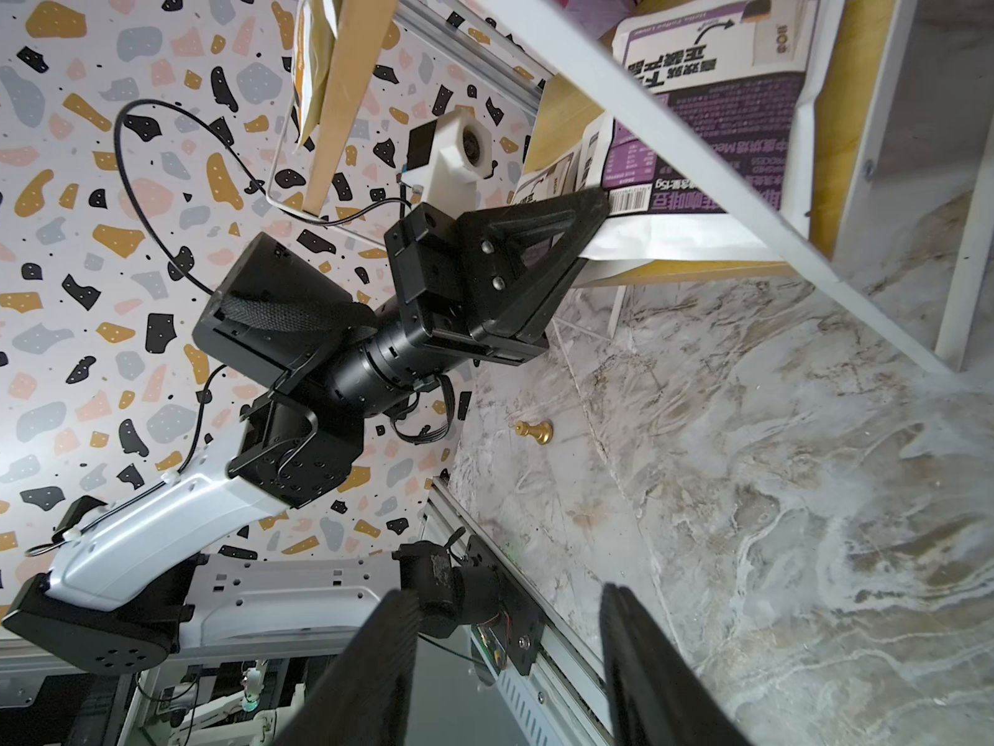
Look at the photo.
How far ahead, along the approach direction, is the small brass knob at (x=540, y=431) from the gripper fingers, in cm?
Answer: 38.7
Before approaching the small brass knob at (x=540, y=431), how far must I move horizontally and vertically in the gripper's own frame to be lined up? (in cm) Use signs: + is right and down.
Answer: [3.6, 21.8]
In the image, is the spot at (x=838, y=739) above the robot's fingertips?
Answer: no
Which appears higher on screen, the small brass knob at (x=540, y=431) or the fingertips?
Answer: the small brass knob at (x=540, y=431)
